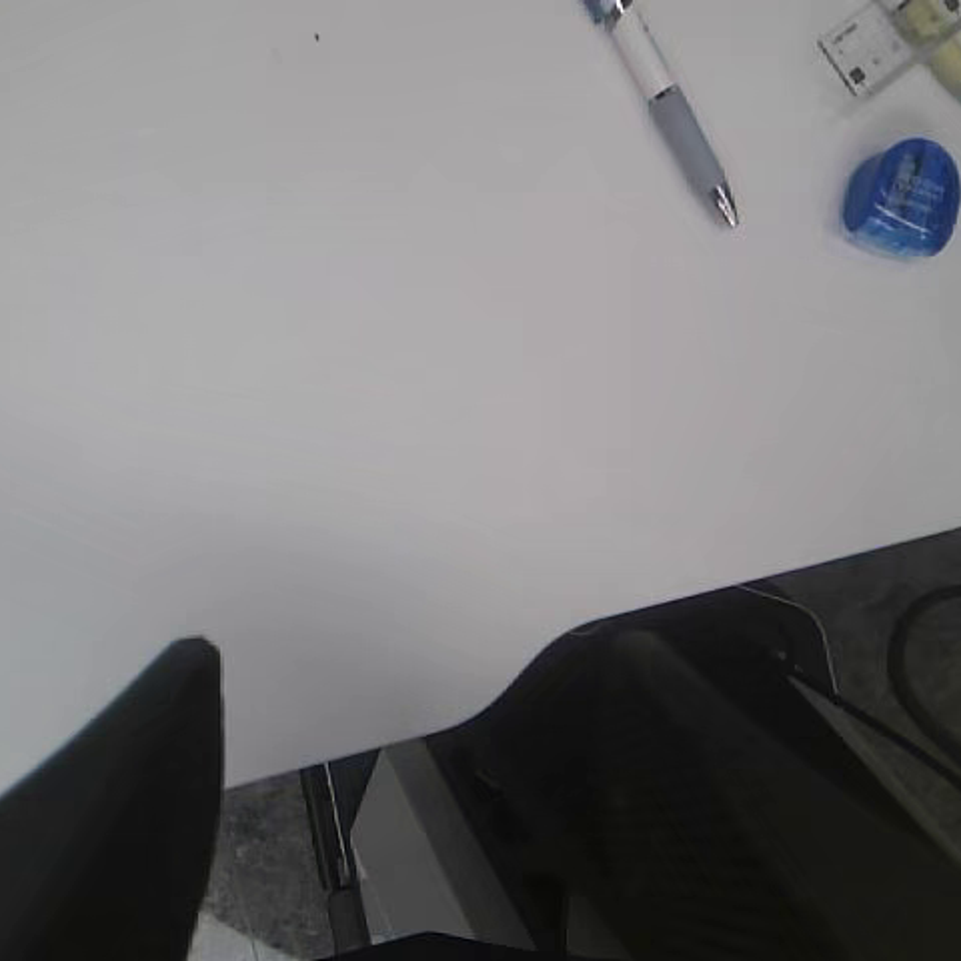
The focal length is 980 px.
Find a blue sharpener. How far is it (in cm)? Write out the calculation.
Pixel: (903, 199)
Edges: (889, 253), (917, 138)
Span in pixels = √((917 - 889)² + (253 - 138)²) = 118 px
Physical span ≈ 4.2 cm
Distance = focal length × physical span / span in pixels = 980 × 4.2 / 118 = 34.9 cm
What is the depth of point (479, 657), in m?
0.354
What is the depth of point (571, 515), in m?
0.360
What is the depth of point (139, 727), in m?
0.094
